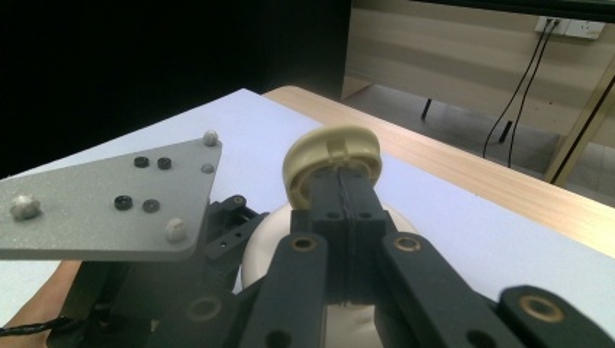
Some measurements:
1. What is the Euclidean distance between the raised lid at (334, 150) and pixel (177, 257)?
Estimated: 5.8 cm.
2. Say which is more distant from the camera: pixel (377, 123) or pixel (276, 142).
pixel (377, 123)
